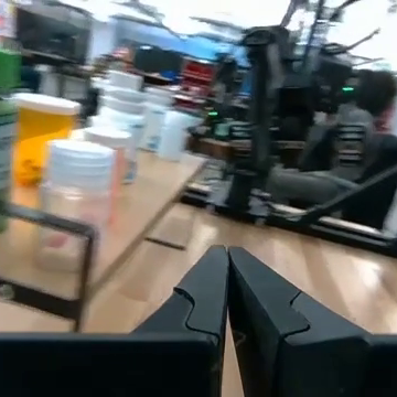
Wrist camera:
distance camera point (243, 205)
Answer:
The depth is 769 millimetres.
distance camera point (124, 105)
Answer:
The depth is 457 millimetres.
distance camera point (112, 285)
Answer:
The depth is 441 millimetres.
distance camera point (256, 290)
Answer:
The depth is 75 millimetres.
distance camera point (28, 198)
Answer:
The depth is 261 millimetres.
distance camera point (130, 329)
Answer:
The depth is 373 millimetres.
